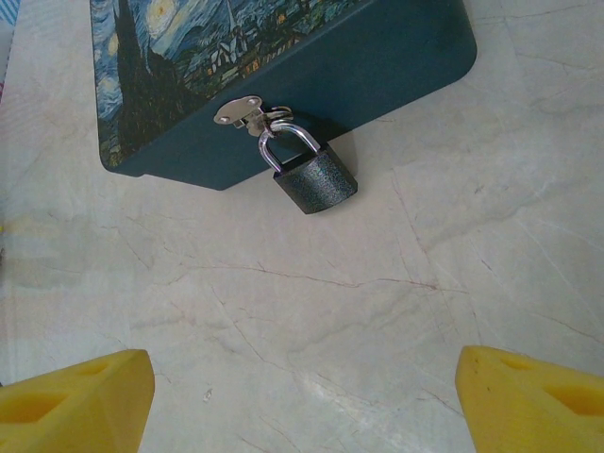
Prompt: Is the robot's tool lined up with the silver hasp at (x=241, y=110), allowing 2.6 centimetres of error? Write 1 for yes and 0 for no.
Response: 0

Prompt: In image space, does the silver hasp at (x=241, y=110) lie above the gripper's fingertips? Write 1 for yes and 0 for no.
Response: 1

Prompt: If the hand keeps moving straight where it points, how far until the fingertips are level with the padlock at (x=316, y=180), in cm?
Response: 9.9 centimetres

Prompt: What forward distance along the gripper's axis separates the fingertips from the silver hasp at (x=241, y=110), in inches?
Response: 3.4 inches

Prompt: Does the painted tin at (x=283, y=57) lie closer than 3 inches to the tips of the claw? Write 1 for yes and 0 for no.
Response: 0

